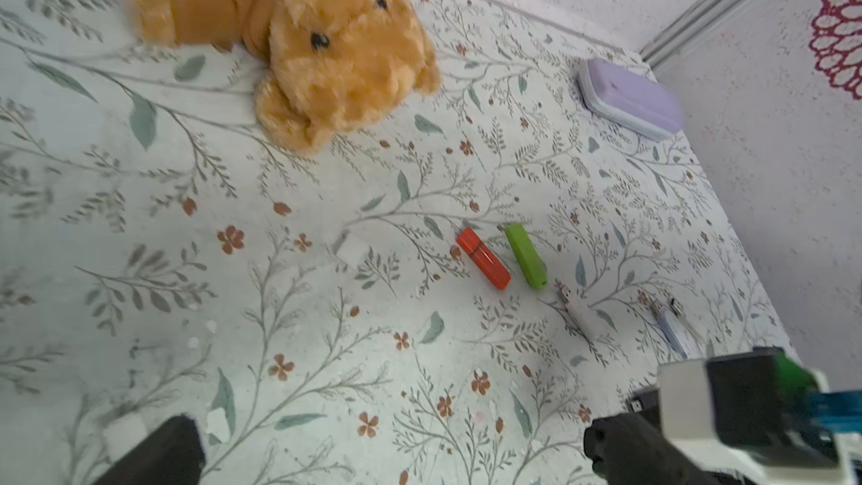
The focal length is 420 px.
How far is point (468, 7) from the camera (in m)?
0.526
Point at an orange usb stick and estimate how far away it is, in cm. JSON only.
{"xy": [471, 242], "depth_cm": 35.7}
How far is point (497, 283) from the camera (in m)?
0.350
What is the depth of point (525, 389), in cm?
32.4
